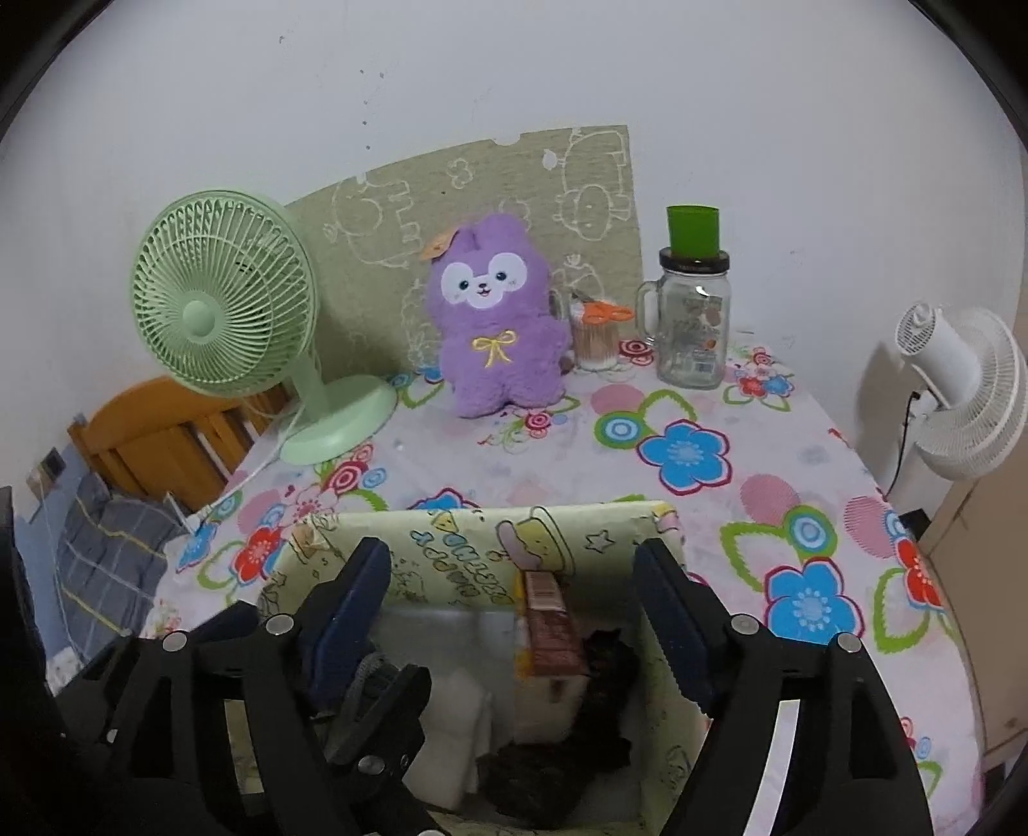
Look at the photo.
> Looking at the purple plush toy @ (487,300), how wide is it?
11.8 cm.
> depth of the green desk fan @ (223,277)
24.6 cm.
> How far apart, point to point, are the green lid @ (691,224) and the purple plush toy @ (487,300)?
21.2 cm.
